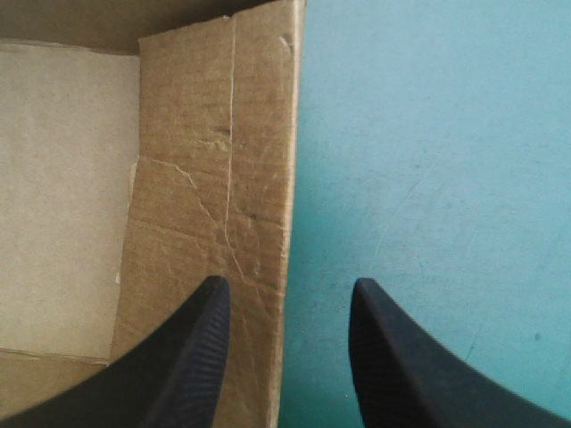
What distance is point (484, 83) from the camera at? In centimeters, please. approximately 25 centimeters
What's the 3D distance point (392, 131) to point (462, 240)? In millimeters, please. approximately 74 millimeters
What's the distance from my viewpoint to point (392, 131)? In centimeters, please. approximately 25 centimeters
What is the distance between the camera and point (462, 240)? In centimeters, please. approximately 25 centimeters
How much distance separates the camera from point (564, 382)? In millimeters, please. approximately 255 millimeters
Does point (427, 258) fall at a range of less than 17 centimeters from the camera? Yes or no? no
